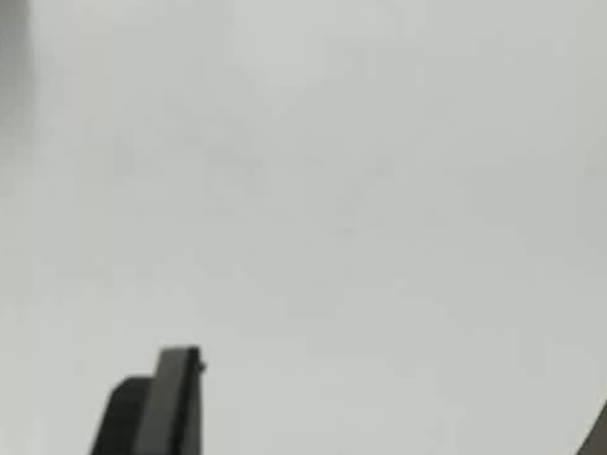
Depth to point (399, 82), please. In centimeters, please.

It's roughly 60.8 cm from the lens.

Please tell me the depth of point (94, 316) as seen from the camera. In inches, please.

27.9 in, roughly.

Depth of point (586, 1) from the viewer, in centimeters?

It's about 57.5 cm away.

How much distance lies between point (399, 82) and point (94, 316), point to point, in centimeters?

Close to 29.6 cm.

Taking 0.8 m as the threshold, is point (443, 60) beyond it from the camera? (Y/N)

N.

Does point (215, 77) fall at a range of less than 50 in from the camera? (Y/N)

Y.

